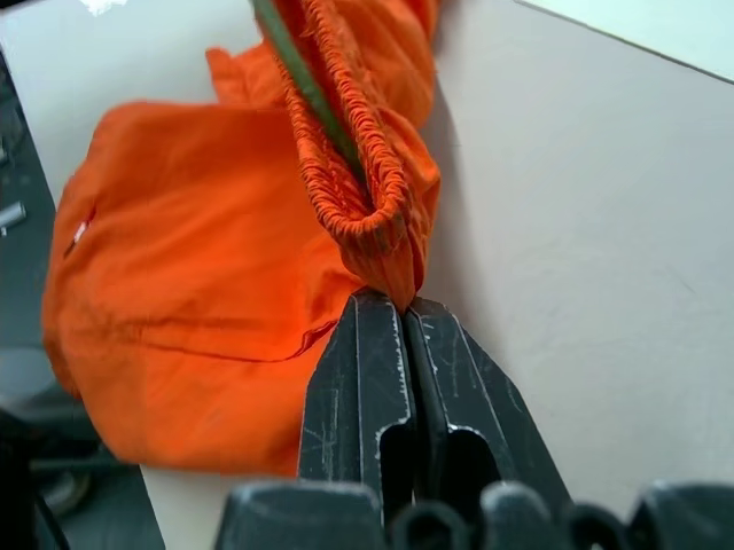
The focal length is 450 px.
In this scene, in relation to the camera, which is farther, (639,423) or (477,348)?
(639,423)

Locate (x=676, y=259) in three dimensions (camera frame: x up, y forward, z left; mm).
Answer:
(5, 190, -134)

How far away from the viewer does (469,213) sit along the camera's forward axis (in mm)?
226

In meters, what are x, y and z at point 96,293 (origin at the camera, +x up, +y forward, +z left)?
(-0.010, 0.210, 0.123)

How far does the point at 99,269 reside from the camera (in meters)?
0.221

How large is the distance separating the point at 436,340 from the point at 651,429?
134 millimetres

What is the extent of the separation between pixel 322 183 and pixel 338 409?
0.141 ft

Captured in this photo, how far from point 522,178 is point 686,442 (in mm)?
136

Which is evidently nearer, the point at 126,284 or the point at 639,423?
the point at 639,423

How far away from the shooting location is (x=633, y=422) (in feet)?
0.524

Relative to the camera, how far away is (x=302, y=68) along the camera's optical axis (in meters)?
0.102

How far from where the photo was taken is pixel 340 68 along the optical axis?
0.326 ft

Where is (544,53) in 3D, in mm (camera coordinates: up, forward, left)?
(137, 281, -115)

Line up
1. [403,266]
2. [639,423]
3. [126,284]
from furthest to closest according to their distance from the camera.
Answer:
[126,284]
[639,423]
[403,266]

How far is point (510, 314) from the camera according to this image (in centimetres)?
19.1

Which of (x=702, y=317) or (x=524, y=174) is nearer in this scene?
(x=702, y=317)

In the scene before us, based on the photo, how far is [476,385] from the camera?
0.063m

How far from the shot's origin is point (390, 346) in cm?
6.8

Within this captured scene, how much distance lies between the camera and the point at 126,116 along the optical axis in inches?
10.44

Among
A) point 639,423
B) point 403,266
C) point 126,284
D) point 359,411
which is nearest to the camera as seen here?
point 359,411

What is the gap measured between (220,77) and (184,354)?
0.223 meters

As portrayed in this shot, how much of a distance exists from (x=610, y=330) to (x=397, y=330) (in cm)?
14.3

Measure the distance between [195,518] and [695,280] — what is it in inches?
8.61
